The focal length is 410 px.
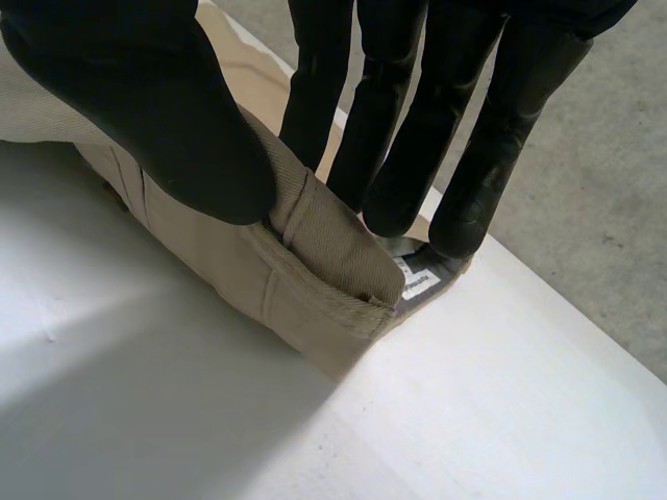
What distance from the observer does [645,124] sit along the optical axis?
21.50 inches

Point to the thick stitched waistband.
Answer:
(324, 260)

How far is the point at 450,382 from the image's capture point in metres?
0.268

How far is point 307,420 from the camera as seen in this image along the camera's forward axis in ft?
0.599

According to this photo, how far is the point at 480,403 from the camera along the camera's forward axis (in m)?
0.270

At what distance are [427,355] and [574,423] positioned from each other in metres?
0.159

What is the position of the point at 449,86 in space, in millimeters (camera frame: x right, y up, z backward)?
(36, 48, -122)

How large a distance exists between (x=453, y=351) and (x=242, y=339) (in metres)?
0.174

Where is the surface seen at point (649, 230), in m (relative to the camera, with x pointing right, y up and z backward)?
(0.450, 0.022, -0.572)

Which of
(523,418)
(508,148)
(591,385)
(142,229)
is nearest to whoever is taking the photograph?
(508,148)

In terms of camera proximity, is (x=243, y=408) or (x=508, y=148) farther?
(x=243, y=408)

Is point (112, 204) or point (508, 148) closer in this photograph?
point (508, 148)

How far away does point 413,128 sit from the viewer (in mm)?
127

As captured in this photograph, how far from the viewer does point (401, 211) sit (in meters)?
0.126

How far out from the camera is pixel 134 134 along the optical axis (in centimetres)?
6.8

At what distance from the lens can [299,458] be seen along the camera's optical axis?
16.7 centimetres

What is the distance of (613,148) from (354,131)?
1.911 feet

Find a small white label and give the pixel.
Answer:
(417, 283)

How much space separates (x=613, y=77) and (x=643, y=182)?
0.491ft
